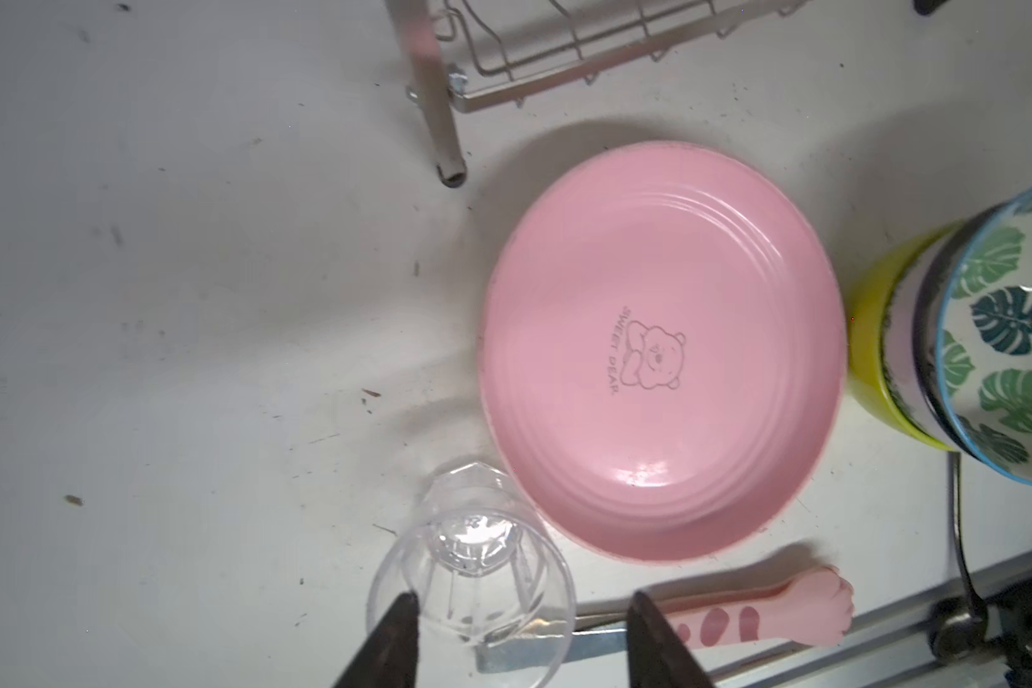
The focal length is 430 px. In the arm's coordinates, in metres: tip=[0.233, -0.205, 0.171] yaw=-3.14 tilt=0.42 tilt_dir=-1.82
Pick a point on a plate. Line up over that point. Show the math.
Plate: at (662, 332)
Spot straight below the gripper: (485, 441)
Error right in the picture: about 0.098 m
Error up in the picture: about 0.061 m
Picture right, in the arm's axes = (cos(yaw), sin(yaw)) = (cos(-3.14), sin(-3.14)) = (-1.000, -0.002)
Picture up, in the arm's axes = (-sin(yaw), cos(yaw)) = (0.002, -1.000)
Move = error right * picture right + error up * picture up = 0.098 * (-1.000, -0.002) + 0.061 * (0.002, -1.000) = (-0.098, -0.061) m
New position = tip + move = (0.233, -0.205) + (-0.098, -0.061) = (0.135, -0.266) m
Distance to move = sqrt((-0.098)^2 + (-0.061)^2) = 0.115 m
Lined up to begin with (within 0.02 m)? 0.115 >= 0.02, so no
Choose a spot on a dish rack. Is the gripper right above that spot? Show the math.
Dish rack: at (565, 45)
Spot straight below the gripper: (485, 441)
Error right in the picture: about 0.047 m
Error up in the picture: about 0.214 m
Picture right, in the arm's axes = (cos(yaw), sin(yaw)) = (cos(-3.14), sin(-3.14)) = (-1.000, -0.002)
Picture up, in the arm's axes = (-sin(yaw), cos(yaw)) = (0.002, -1.000)
Move = error right * picture right + error up * picture up = 0.047 * (-1.000, -0.002) + 0.214 * (0.002, -1.000) = (-0.047, -0.214) m
New position = tip + move = (0.233, -0.205) + (-0.047, -0.214) = (0.186, -0.419) m
Distance to move = sqrt((-0.047)^2 + (-0.214)^2) = 0.219 m
Lined up (within 0.02 m)? 0.219 >= 0.02, so no
